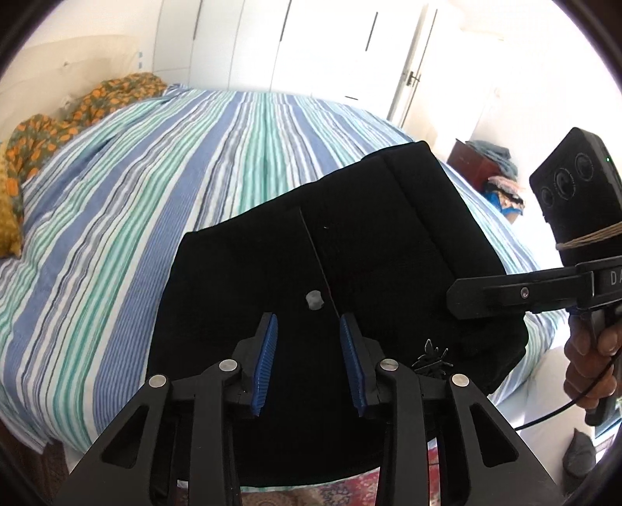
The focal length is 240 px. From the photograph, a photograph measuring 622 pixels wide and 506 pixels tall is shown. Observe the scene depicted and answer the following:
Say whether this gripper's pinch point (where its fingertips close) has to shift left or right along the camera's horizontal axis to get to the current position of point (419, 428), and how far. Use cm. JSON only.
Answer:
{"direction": "right", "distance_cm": 3.0}

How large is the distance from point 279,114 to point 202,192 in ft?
2.361

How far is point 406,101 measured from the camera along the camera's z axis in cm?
217.6

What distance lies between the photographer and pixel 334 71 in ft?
5.700

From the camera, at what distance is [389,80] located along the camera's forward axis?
1.854 metres

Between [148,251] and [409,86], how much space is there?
295.6cm

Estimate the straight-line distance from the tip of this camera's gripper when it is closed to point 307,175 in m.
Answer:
0.442

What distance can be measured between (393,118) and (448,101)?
0.793 metres

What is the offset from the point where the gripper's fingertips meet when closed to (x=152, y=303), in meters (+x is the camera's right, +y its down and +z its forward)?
(-0.179, 0.018, 0.100)

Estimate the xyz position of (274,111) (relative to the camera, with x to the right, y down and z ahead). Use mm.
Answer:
(-155, -658, 935)

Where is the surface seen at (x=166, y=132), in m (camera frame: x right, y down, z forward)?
(-0.438, -0.386, 0.572)

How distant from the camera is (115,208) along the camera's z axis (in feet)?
1.070

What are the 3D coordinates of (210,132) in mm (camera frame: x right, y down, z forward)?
(-301, -386, 626)

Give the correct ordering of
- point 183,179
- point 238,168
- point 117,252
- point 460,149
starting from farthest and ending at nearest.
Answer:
point 460,149, point 238,168, point 183,179, point 117,252

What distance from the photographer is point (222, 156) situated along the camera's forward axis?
1.681ft

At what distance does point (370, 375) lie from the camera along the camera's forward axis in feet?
0.242

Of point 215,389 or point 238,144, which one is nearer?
point 215,389

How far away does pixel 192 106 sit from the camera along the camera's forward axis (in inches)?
32.94

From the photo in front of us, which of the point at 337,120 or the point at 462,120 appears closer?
the point at 337,120

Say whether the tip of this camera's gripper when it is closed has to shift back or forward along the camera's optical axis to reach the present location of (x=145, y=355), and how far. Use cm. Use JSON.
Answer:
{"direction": "forward", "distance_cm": 5.5}

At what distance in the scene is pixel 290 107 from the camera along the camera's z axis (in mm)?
1029

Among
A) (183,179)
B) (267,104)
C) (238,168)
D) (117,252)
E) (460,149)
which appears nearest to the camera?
(117,252)

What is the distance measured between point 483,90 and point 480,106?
22.1 centimetres

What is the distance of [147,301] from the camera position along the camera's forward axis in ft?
0.758

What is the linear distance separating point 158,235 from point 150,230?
0.021 metres

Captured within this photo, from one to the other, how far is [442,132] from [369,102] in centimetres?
125.9

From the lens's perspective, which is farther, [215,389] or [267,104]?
[267,104]
